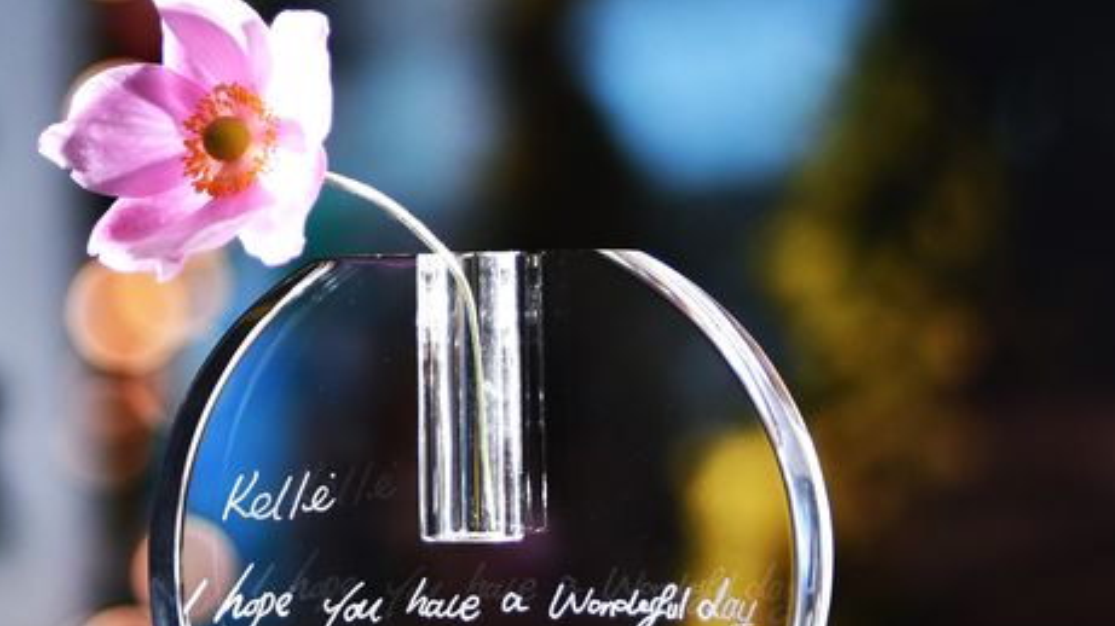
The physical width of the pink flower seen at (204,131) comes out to 5 cm.
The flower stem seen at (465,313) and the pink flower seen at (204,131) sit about 6 cm from each other.
